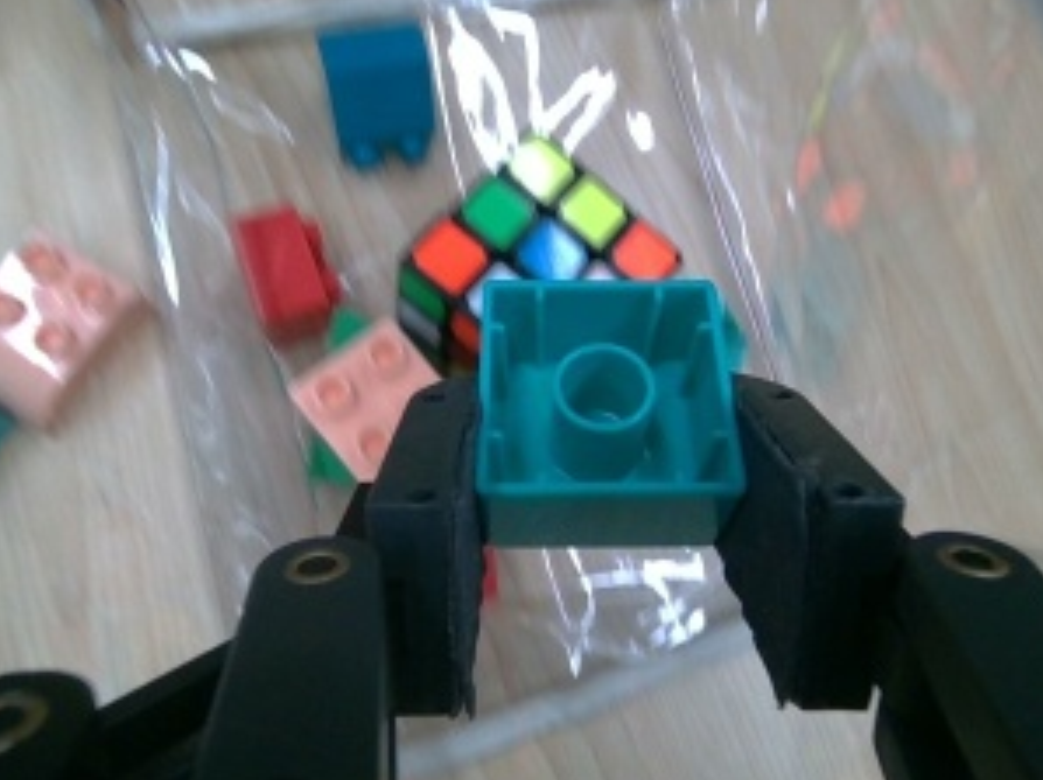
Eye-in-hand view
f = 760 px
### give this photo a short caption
gripper holding a teal brick over scattered toys

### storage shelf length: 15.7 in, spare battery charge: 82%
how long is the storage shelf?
the storage shelf is 15.7 in long.

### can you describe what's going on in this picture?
a black gripper is holding a teal toy brick with its hollow underside facing the camera. behind it, a puzzle cube and some red, blue, green and pink bricks are scattered around on or under shiny clear plastic. the surface below looks like pale wood.

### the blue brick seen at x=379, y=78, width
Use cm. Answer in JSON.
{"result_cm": 3.2}

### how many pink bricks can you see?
there are two pink bricks.

